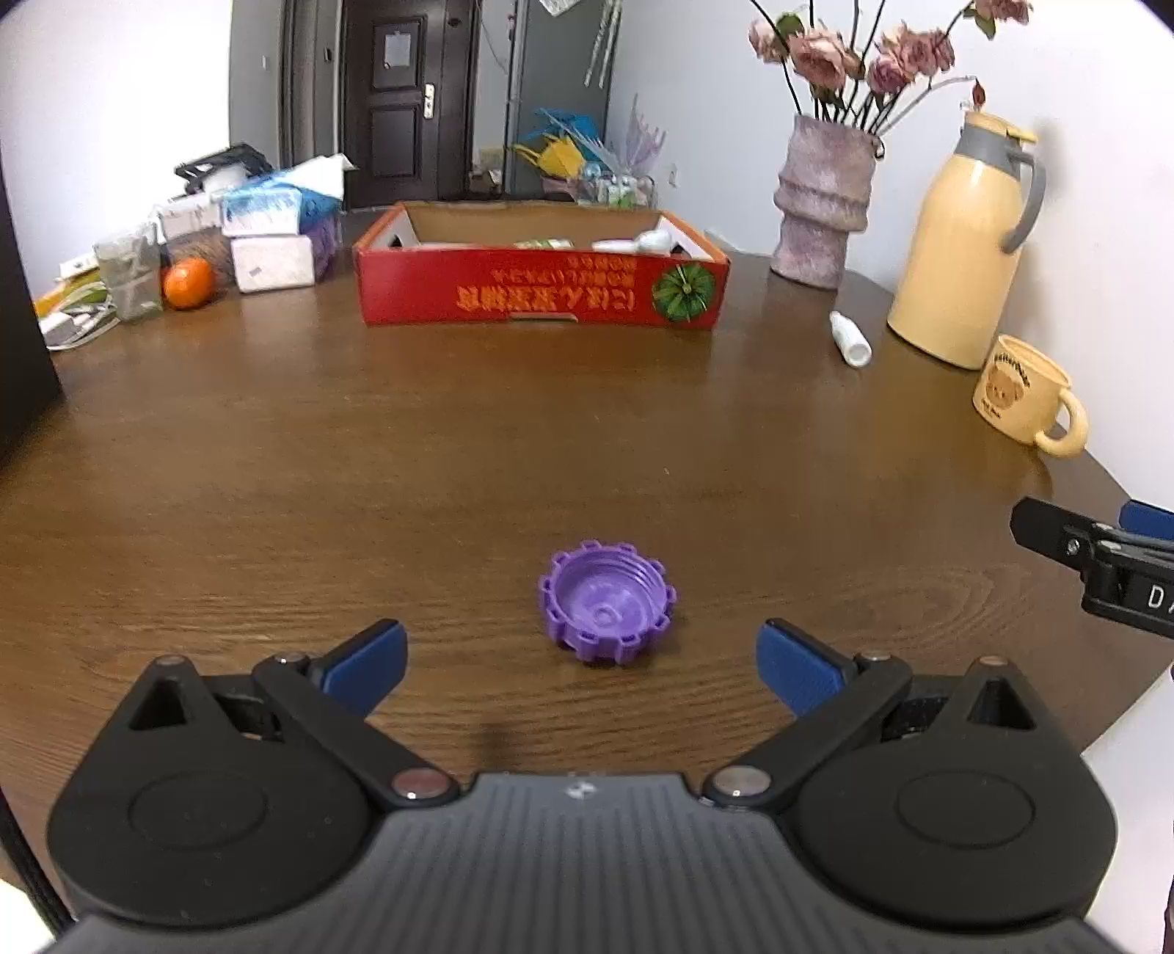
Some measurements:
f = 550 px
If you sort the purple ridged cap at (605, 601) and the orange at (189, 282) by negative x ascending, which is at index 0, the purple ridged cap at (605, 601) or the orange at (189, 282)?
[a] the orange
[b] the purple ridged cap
b
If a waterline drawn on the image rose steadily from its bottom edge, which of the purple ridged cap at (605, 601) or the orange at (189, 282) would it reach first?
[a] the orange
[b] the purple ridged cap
b
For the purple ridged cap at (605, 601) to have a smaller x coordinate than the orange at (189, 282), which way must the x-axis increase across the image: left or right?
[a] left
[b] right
a
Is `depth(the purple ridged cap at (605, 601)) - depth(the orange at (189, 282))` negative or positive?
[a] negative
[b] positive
a
